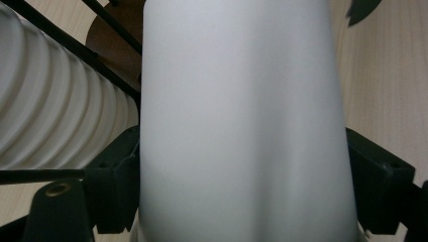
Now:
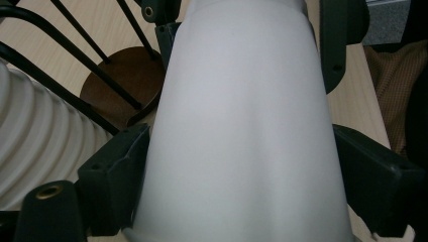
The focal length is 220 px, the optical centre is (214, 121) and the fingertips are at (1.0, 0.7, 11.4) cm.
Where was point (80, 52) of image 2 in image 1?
out of view
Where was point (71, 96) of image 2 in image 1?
[73, 42]
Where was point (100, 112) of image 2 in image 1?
[108, 63]
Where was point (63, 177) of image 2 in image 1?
[68, 137]
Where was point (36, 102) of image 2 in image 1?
[28, 46]
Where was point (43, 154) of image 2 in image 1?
[44, 109]
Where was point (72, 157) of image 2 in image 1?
[77, 114]
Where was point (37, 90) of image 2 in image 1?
[29, 31]
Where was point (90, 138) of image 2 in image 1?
[96, 93]
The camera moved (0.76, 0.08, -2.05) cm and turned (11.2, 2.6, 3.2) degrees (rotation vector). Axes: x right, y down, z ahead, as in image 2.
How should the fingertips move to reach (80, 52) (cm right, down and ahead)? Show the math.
In image 1: out of view, so can't triangulate
Estimated depth ≈ 15.6 cm
Right of the camera = (x − centre x) × depth ÷ focal length = (80 − 214) × 15.6 ÷ 220 = -9.5 cm
Down from the camera = (y − centre y) × depth ÷ focal length = (52 − 121) × 15.6 ÷ 220 = -4.9 cm
From the fingertips = (right, down, depth) − fingertips = (-9.5, -4.9, 15.6) − (1.0, 0.7, 11.4) = (-10.5, -5.6, 4.2) cm
Between the fingers? no
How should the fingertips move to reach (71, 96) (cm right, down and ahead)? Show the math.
In image 1: (73, 42)
Lens distortion: small
Without the rotation = (73, 42) rotated by (-11.2, -2.6, -3.2) degrees = (62, 94)
Parallax in x = 62 − 71 = -9 px, too small to triangulate
Estimated depth ≈ 14.6 cm
Right of the camera = (x − centre x) × depth ÷ focal length = (71 − 214) × 14.6 ÷ 220 = -9.5 cm
Down from the camera = (y − centre y) × depth ÷ focal length = (96 − 121) × 14.6 ÷ 220 = -1.7 cm
From the fingertips = (right, down, depth) − fingertips = (-9.5, -1.7, 14.6) − (1.0, 0.7, 11.4) = (-10.5, -2.4, 3.2) cm
Between the fingers? no
